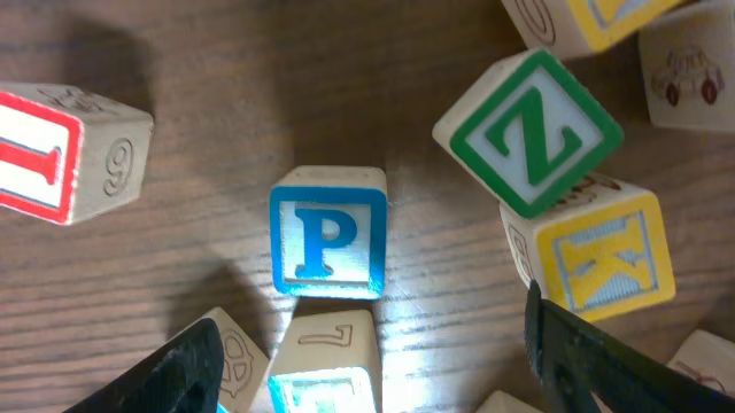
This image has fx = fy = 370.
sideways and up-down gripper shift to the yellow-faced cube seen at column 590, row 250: 56 mm to the right / 23 mm up
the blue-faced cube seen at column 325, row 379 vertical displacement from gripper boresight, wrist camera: 18 mm down
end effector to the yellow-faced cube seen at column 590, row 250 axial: 7 mm
